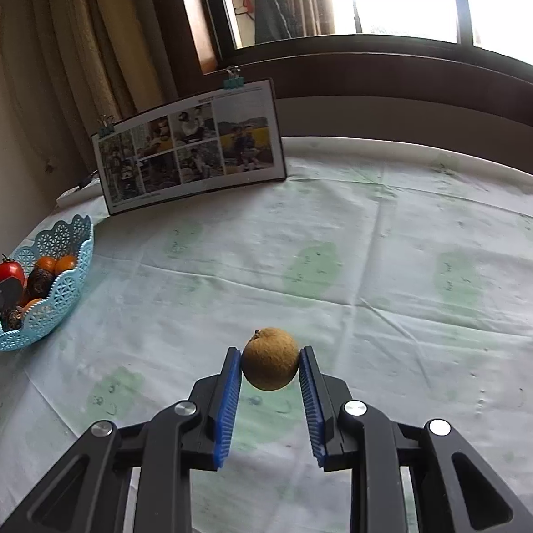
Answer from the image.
Question: How wide is the brown fruit at pixel column 268, row 362 from the gripper's point of view? Give it in centimeters. Just the number.
Answer: 2.4

Question: nearer the camera? the brown fruit at pixel column 268, row 362 or the blue basket
Answer: brown fruit

